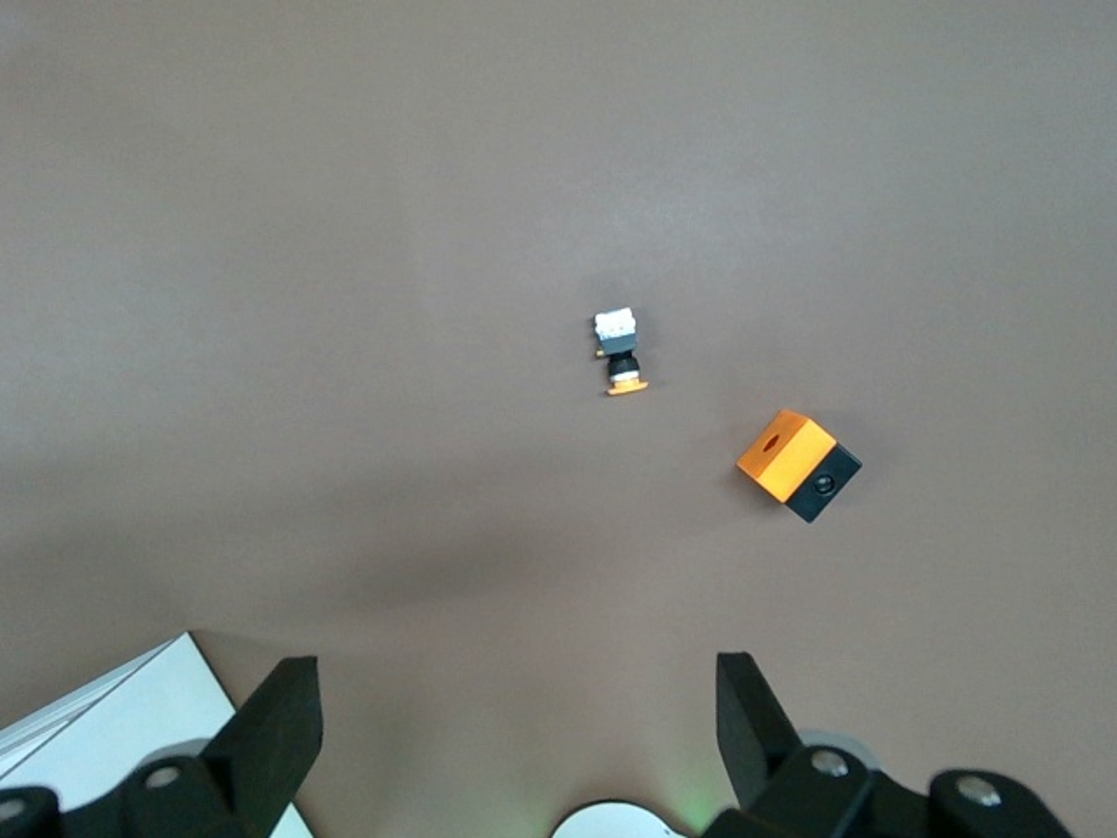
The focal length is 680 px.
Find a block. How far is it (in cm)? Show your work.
Location: (796, 461)
Opposite edges: (763, 432), (835, 494)
Apparent span = sqrt((835 - 763)**2 + (494 - 432)**2) = 95 px
Physical span ~ 8.6 cm
Depth = focal length * physical span / apparent span = 680 * 8.6 / 95 = 61.6 cm
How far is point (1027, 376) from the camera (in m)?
0.644
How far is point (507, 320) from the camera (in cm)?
64.3
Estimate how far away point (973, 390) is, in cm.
64.7
